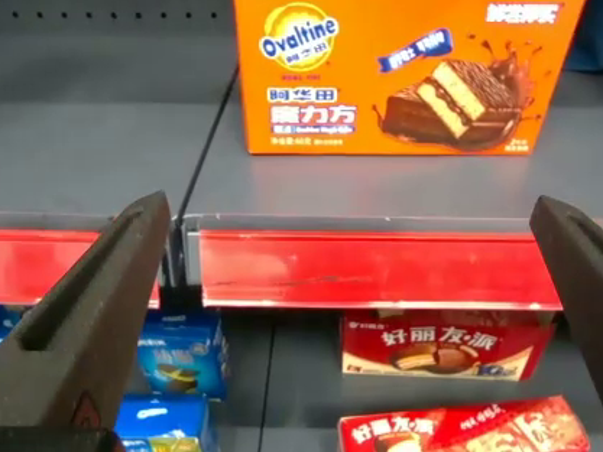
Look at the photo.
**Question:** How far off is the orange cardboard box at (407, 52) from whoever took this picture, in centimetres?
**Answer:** Its depth is about 24.0 centimetres.

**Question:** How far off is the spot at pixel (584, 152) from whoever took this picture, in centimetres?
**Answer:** Its depth is about 27.9 centimetres.

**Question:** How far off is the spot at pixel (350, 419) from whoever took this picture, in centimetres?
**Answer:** Its depth is about 46.6 centimetres.

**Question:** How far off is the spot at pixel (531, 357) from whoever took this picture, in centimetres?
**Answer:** Its depth is about 53.9 centimetres.

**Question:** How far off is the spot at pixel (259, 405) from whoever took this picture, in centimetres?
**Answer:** Its depth is about 57.0 centimetres.

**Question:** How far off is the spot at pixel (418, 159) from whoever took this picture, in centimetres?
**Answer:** Its depth is about 27.8 centimetres.

